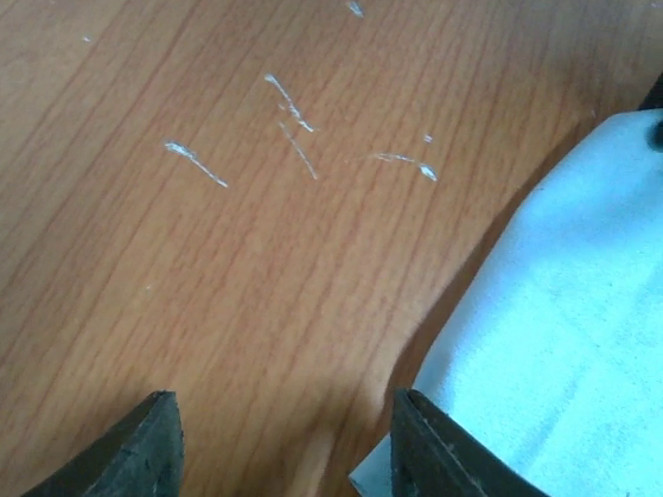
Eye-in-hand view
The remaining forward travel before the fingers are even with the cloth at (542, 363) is 1.6 centimetres.
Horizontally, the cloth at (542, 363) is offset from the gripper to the right.
